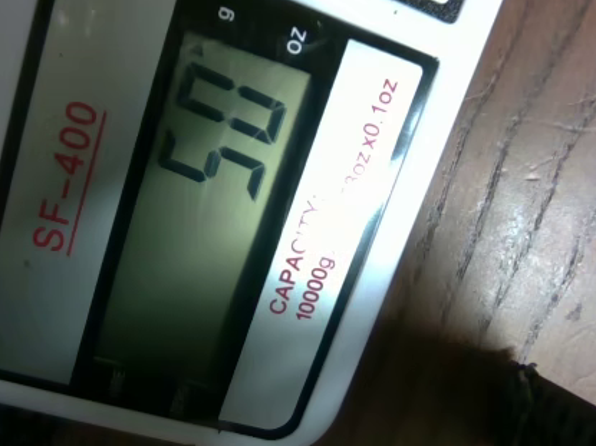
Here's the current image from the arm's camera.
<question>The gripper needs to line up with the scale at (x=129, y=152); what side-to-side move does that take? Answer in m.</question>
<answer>Left by 0.021 m.</answer>
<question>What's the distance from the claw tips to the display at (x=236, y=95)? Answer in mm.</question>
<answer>~60 mm.</answer>
